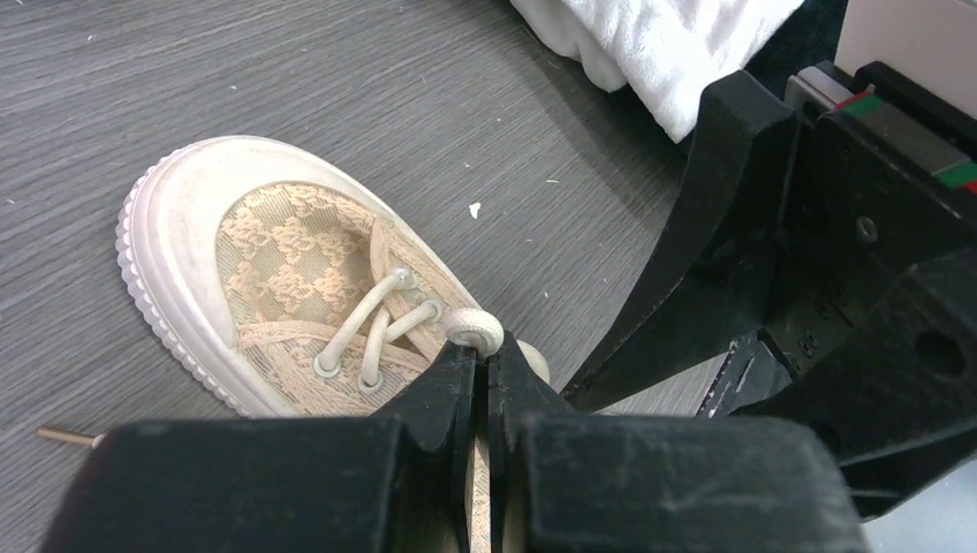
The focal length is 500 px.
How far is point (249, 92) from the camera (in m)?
0.23
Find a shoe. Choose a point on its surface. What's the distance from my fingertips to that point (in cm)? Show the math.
Where the fingertips would meet: at (479, 339), depth ≈ 14.9 cm
Shoe: at (303, 304), depth ≈ 18.4 cm
Ahead = object depth - fingertip depth = 18.4 - 14.9 = 3.5 cm
Right of the fingertips ≈ -6.6 cm
Down from the fingertips ≈ -0.8 cm
Straight-line distance = sqrt(ahead^2 + right^2 + down^2) = sqrt(3.5^2 + (-6.6)^2 + (-0.8)^2) = 7.5 cm
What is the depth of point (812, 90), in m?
0.11
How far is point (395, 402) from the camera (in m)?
0.09
